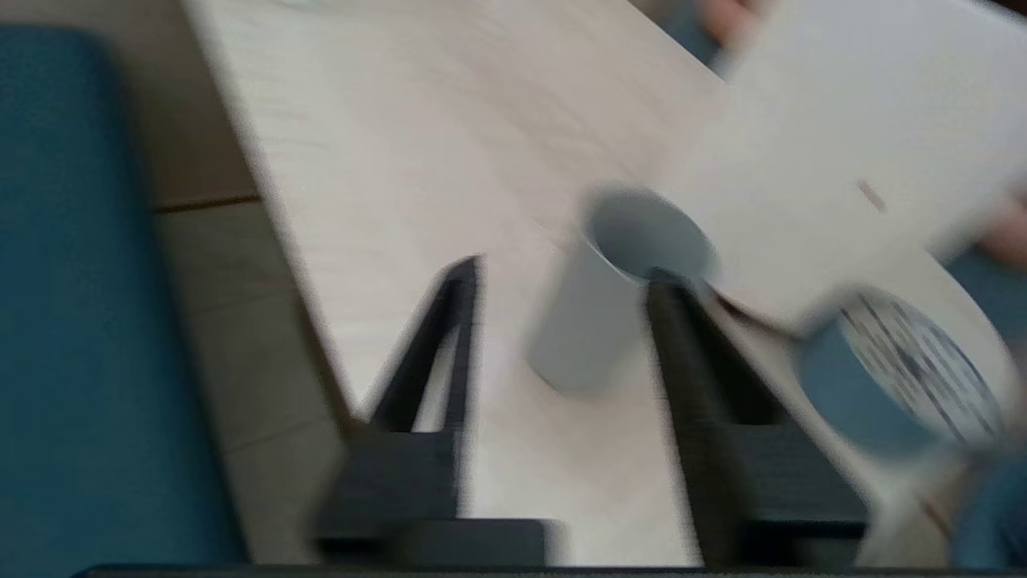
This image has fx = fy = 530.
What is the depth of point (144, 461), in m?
0.52
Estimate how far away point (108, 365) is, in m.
0.57
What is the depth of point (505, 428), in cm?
31.2
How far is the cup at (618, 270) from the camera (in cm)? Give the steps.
Real span ≈ 13.3 cm
Edge pixels: (536, 372), (673, 204)
Apparent span = √((673 − 536)² + (372 − 204)²) = 217 px
Distance = focal length × real span / apparent span = 530 × 13.3 / 217 = 32.5 cm
